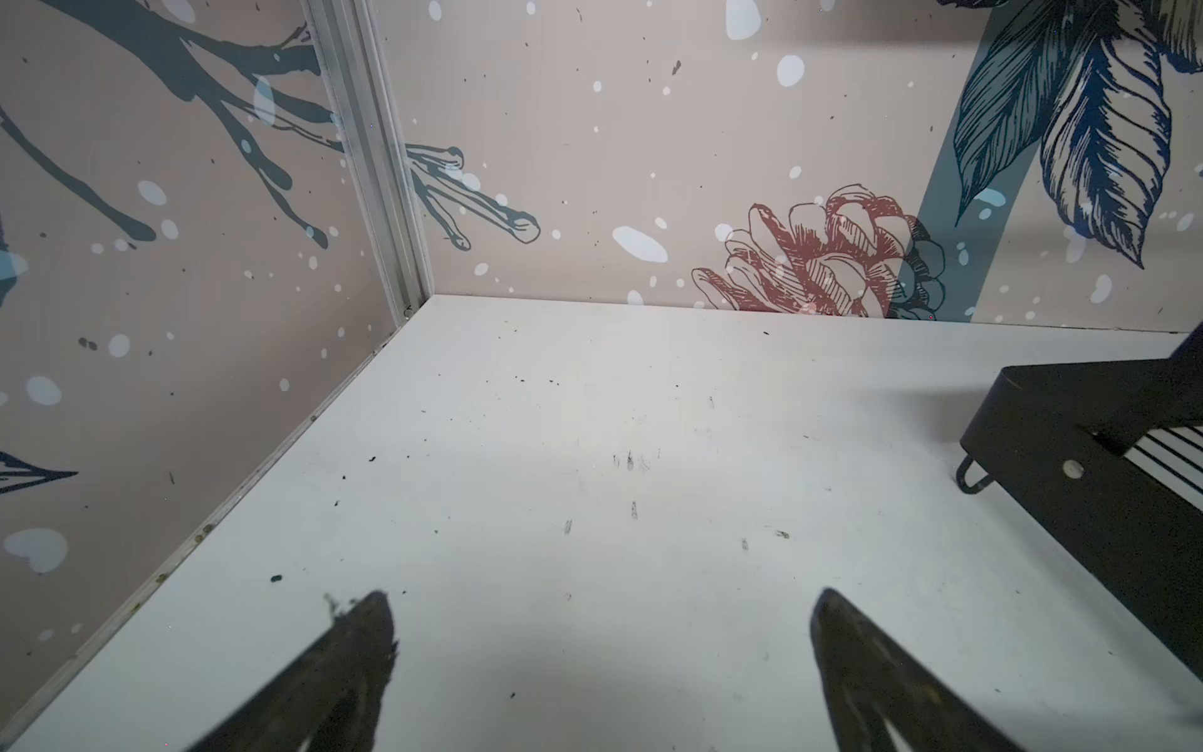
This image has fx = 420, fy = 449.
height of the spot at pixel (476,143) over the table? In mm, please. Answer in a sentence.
Relative to the table, the height of the spot at pixel (476,143) is 140 mm.
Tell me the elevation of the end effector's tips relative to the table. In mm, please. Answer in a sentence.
The tool tip's height over the table is 112 mm.
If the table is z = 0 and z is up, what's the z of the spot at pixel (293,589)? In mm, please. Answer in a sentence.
The spot at pixel (293,589) is 0 mm above the table.
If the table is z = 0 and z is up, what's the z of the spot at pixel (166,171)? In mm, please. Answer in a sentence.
Relative to the table, the height of the spot at pixel (166,171) is 153 mm.
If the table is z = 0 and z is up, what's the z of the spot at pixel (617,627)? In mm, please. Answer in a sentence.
Relative to the table, the height of the spot at pixel (617,627) is 0 mm.
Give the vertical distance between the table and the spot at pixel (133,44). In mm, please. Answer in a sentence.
Relative to the table, the height of the spot at pixel (133,44) is 214 mm.
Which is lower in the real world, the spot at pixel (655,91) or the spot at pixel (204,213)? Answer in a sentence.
The one that's lower is the spot at pixel (204,213).
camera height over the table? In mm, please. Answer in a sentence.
The lens's height over the table is 207 mm.
